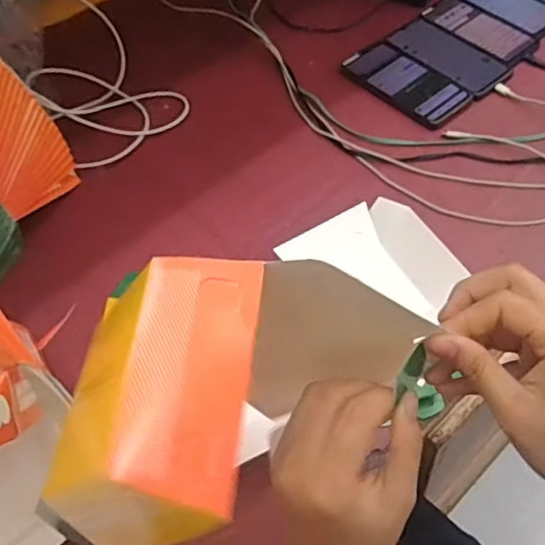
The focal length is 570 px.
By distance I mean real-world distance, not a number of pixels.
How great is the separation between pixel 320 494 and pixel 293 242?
0.348m

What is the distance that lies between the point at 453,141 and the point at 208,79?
345 mm

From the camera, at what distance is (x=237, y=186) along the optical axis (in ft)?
2.222

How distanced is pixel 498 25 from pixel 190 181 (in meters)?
0.497

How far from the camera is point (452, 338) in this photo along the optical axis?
26.2 cm

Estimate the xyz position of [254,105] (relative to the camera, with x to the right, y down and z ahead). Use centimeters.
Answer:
(-1.5, -21.6, 75.4)

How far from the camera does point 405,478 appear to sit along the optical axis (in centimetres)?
26.9

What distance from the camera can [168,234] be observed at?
0.651 meters

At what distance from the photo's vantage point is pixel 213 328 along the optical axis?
23.9 centimetres

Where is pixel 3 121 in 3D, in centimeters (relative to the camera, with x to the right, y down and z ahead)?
(-24.8, -14.2, 58.3)

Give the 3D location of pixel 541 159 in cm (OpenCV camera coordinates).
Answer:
(31.9, -13.2, 63.4)

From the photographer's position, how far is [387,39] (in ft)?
2.573

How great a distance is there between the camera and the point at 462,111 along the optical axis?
70.1 centimetres

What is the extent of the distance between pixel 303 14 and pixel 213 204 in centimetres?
38.2

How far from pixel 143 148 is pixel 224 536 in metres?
0.471

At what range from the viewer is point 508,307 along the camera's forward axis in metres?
0.252

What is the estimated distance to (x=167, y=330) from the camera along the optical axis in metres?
0.234

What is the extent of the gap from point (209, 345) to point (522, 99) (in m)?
0.632
